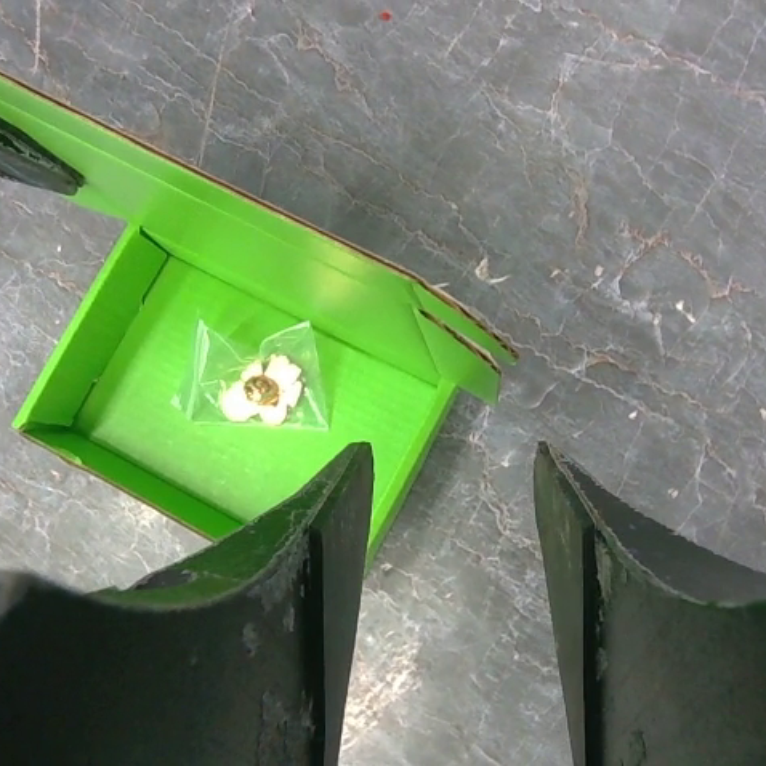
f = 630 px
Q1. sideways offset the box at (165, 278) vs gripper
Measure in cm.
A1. 10.9 cm to the left, approximately.

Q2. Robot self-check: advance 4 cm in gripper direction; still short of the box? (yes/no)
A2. Yes

